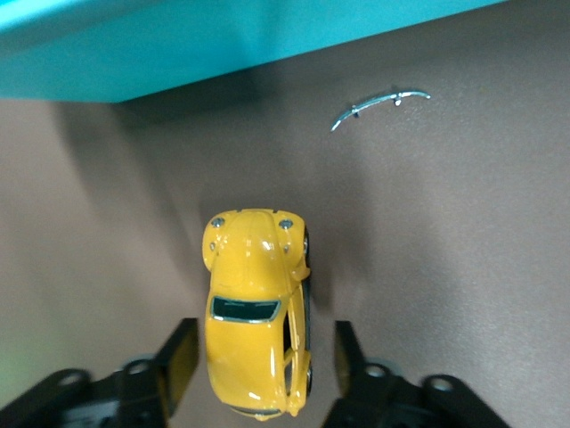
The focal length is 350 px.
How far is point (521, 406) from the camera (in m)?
0.162
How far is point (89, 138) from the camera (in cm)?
17.6
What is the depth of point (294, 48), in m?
0.136
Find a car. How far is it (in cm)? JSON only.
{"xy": [254, 304], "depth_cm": 14.8}
